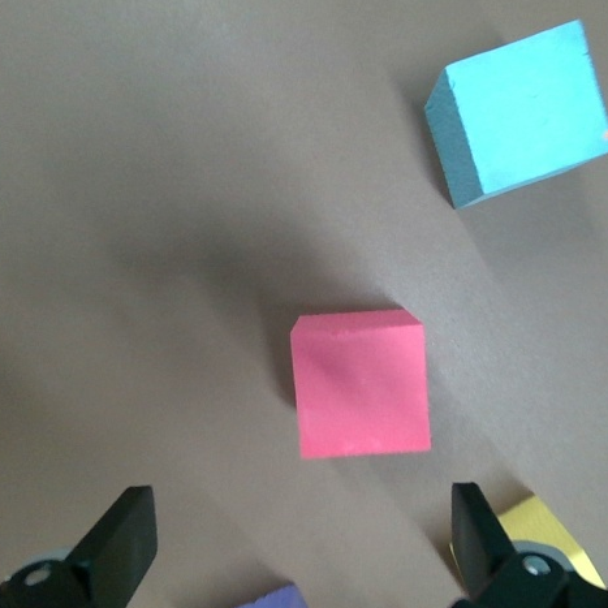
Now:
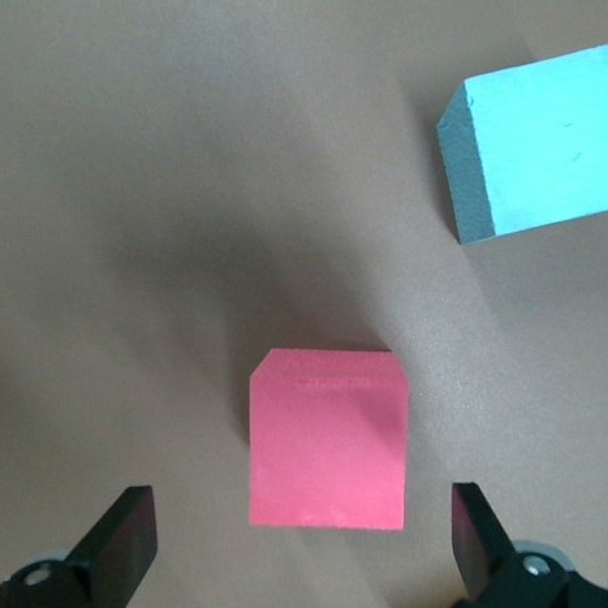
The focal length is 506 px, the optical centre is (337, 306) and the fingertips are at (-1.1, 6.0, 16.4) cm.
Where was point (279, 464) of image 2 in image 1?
[322, 404]
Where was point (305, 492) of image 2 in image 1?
[346, 426]
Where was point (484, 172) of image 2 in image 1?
[470, 142]
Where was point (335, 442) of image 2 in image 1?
[367, 382]
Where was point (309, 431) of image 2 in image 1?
[343, 377]
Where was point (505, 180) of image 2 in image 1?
[488, 147]
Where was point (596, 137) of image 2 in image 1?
[560, 103]
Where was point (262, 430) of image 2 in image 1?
[304, 378]
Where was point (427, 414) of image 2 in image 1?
[440, 360]
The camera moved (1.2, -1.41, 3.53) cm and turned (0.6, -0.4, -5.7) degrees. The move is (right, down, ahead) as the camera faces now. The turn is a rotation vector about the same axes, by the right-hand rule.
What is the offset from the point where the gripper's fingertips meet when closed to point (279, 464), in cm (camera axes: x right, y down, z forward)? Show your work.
In image 1: (322, 404)
Lens distortion: small
With the camera's turn undone = (322, 404) rotated by (-0.6, 0.4, 5.7) degrees = (316, 408)
Disparity in y = 408 - 464 = -56 px
Pixels from centre = 408 - 306 = 102 px
Depth = (focal length * move down - pixels from centre * move ahead) / disparity = (506 * (-1.41) - 102 * 3.53) / (-56) = (-713.46 - 360.06) / (-56) = -1073.52 / (-56) = 19.2 cm
Right of the camera = (x - centre x) * depth / focal length = (279 - 337) * 19.2 / 506 = -2.2 cm
Down from the camera = (y - centre y) * depth / focal length = (464 - 306) * 19.2 / 506 = 6.0 cm
From the fingertips = (right, down, depth) - fingertips = (-2.2, 6.0, 19.2) - (-1.1, 6.0, 16.4) = (-1.1, 0.0, 2.8) cm
Between the fingers? no
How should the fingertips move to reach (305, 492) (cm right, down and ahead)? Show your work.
In image 1: (346, 426)
Lens distortion: small
With the camera's turn undone = (346, 426) rotated by (-0.6, 0.4, 5.7) degrees = (337, 432)
Disparity in y = 432 - 492 = -60 px
Pixels from centre = 432 - 306 = 126 px
Depth = (focal length * move down - pixels from centre * move ahead) / disparity = (506 * (-1.41) - 126 * 3.53) / (-60) = (-713.46 - 444.78) / (-60) = -1158.24 / (-60) = 19.3 cm
Right of the camera = (x - centre x) * depth / focal length = (305 - 337) * 19.3 / 506 = -1.2 cm
Down from the camera = (y - centre y) * depth / focal length = (492 - 306) * 19.3 / 506 = 7.1 cm
From the fingertips = (right, down, depth) - fingertips = (-1.2, 7.1, 19.3) - (-1.1, 6.0, 16.4) = (-0.1, 1.1, 2.9) cm
Between the fingers? no
